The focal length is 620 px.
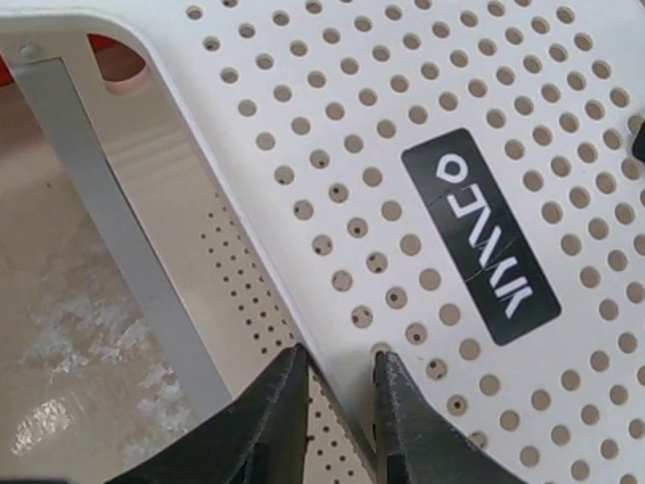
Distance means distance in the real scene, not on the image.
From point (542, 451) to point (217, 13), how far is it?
0.458ft

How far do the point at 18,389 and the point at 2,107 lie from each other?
18.1 centimetres

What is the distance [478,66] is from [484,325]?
0.074 metres

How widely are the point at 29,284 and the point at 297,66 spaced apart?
296 mm

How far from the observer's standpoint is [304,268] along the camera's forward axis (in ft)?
0.493

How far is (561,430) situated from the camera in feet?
0.491

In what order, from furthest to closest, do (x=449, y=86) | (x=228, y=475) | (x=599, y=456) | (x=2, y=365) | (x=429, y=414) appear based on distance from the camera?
(x=2, y=365), (x=449, y=86), (x=599, y=456), (x=429, y=414), (x=228, y=475)

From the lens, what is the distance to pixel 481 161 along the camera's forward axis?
0.166m

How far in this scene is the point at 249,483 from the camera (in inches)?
3.15

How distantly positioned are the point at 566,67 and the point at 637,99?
0.024 m

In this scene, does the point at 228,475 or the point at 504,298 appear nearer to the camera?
the point at 228,475

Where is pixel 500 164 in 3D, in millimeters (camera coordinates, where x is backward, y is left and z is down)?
(-167, -49, -21)

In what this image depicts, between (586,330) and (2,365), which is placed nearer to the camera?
(586,330)

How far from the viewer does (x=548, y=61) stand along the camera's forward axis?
0.178 m

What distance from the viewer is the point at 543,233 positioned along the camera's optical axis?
16.3 centimetres

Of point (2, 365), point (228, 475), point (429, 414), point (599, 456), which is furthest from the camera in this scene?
point (2, 365)

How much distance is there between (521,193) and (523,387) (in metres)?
0.052

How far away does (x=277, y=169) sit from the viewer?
0.515ft

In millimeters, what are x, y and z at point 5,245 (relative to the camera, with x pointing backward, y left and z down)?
(-399, 195, 3)

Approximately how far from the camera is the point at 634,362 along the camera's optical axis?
0.158 metres

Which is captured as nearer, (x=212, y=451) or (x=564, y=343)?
(x=212, y=451)

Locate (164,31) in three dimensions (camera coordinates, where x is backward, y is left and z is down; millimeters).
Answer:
(-163, 40, -54)

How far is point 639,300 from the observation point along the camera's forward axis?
0.163m
